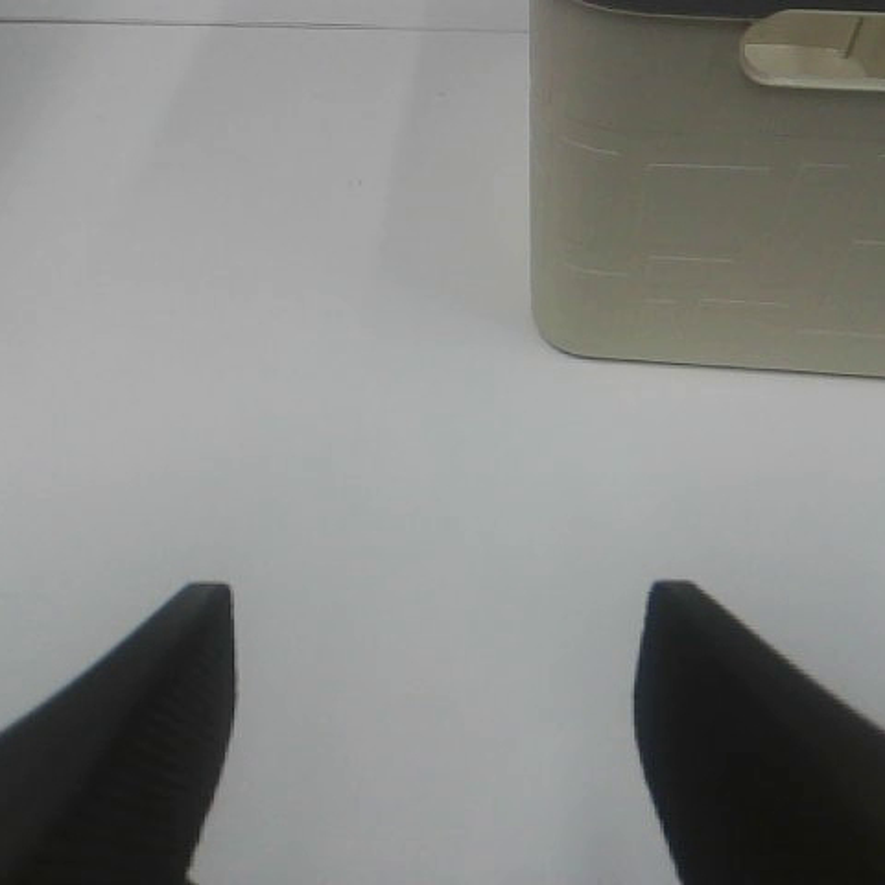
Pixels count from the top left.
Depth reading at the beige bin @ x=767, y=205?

Seen from the camera, the beige bin @ x=767, y=205 lies at a depth of 0.380 m.

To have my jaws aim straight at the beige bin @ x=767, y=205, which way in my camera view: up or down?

In this camera frame, the fingers aim at the beige bin @ x=767, y=205 once they move up.

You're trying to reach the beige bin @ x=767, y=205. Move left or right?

To reach the beige bin @ x=767, y=205, the hand has to go right.

